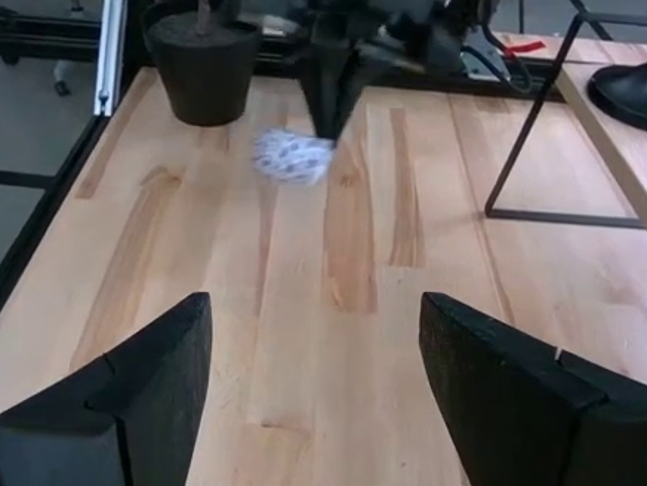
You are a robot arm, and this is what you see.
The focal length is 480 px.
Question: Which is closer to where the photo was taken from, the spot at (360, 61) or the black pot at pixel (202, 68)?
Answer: The spot at (360, 61)

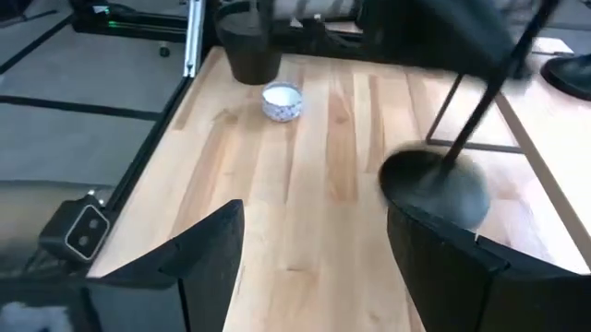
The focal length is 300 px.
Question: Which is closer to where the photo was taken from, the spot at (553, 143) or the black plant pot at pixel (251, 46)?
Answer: The spot at (553, 143)

